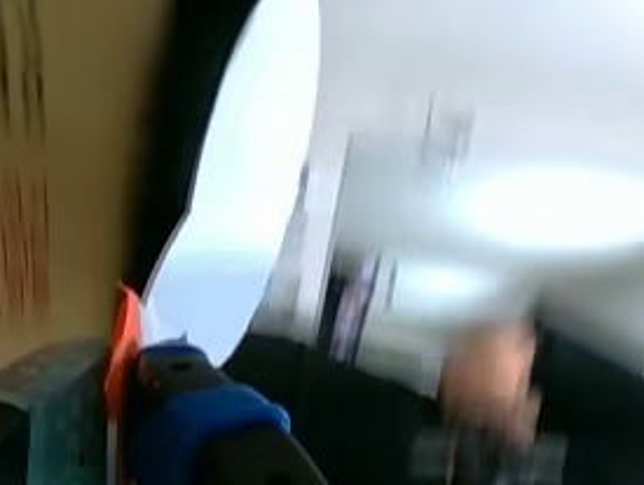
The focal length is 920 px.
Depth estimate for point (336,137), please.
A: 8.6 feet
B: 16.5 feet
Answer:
A
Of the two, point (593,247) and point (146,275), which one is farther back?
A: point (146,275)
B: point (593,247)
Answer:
B
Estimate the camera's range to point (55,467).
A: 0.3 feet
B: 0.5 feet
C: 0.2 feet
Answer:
A
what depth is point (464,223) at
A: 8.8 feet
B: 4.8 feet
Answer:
A
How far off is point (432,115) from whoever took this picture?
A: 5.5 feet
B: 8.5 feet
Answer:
B
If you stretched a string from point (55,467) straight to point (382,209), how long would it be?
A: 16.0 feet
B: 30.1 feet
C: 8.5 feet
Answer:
C
